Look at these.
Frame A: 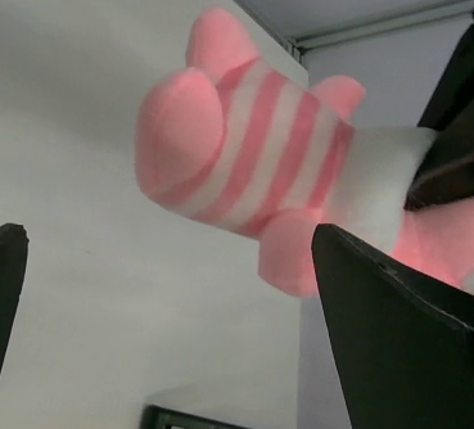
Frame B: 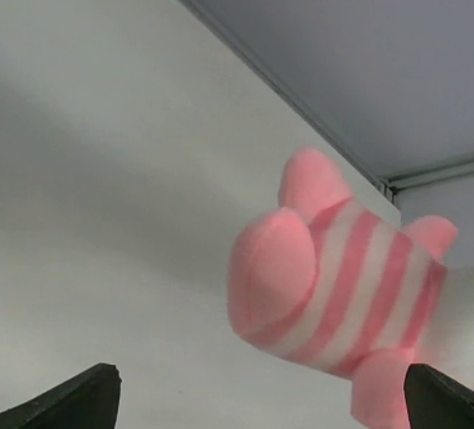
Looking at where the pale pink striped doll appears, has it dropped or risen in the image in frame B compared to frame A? dropped
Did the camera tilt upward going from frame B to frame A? no
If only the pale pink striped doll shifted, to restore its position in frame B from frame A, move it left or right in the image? right
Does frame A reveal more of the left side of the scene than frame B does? no
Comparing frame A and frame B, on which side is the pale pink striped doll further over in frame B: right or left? right
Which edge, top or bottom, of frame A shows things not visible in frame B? bottom
